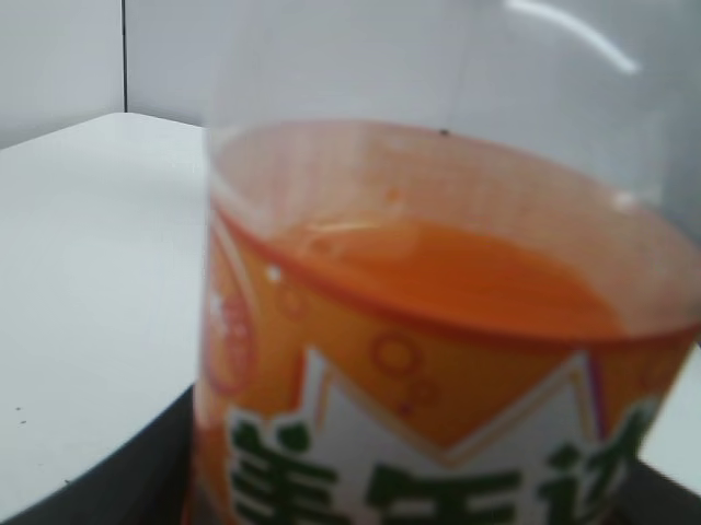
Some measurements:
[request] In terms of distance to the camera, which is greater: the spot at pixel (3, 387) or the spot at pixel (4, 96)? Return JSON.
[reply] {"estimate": "spot at pixel (4, 96)"}
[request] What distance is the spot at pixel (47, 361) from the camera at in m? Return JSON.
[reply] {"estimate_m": 0.263}
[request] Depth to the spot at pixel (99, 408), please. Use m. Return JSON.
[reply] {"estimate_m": 0.243}
